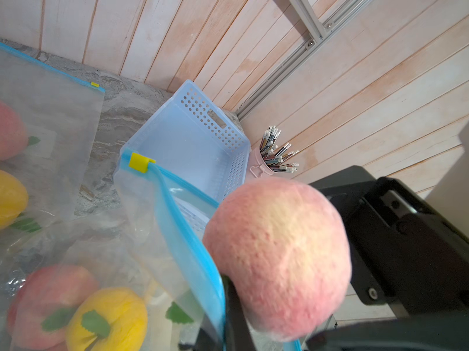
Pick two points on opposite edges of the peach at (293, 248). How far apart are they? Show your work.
Physical size ≈ 5.6 cm
Edge pixels: (233, 284), (342, 220)
Size in pixels = √((342 − 233)² + (284 − 220)²) = 126 px
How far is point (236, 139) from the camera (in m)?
0.60
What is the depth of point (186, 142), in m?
0.53
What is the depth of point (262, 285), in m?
0.07
